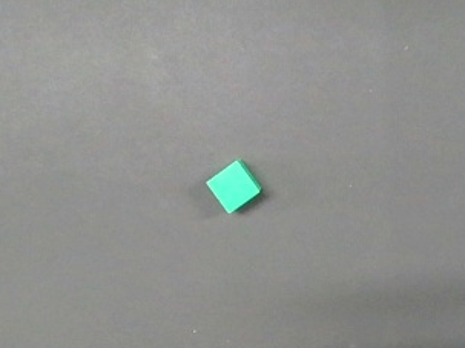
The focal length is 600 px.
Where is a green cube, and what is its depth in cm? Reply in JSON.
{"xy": [235, 186], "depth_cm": 54.6}
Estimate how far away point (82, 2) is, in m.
0.542
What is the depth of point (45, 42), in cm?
54.8
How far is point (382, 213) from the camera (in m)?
0.575
